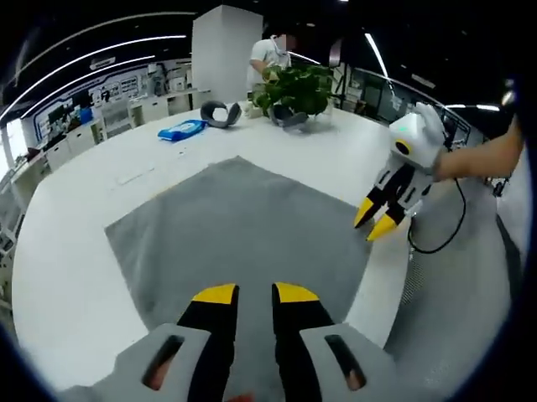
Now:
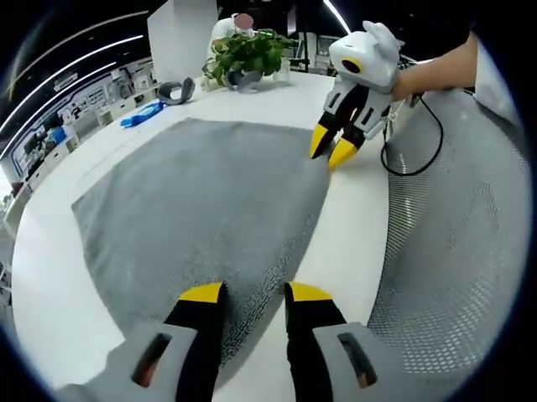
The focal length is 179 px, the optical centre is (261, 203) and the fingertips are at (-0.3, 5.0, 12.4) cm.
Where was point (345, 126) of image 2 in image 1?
[389, 201]
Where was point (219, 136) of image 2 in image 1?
[271, 191]
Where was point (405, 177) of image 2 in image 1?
[422, 255]
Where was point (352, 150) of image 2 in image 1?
[392, 225]
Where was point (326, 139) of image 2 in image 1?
[371, 211]
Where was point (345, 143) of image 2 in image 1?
[387, 219]
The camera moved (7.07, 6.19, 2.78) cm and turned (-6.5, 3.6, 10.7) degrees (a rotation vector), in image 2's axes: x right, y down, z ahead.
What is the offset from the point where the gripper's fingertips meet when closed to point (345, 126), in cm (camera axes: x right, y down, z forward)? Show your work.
In image 1: (389, 201)
Lens distortion: too large to triangulate
Depth by eye ≈ 21.8 cm
Right of the camera ≈ 12.0 cm
Down from the camera ≈ -11.2 cm
From the fingertips = (right, down, depth) - fingertips = (12.0, -11.2, 21.8) - (-0.3, 5.0, 12.4) = (12.3, -16.2, 9.4) cm
Between the fingers? no
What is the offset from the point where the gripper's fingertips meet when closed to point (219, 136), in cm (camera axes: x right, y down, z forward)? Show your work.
In image 1: (271, 191)
Lens distortion: too large to triangulate
Depth by eye ≈ 28.9 cm
Right of the camera ≈ -7.4 cm
Down from the camera ≈ -11.6 cm
From the fingertips = (right, down, depth) - fingertips = (-7.4, -11.6, 28.9) - (-0.3, 5.0, 12.4) = (-7.1, -16.6, 16.5) cm
Between the fingers? no
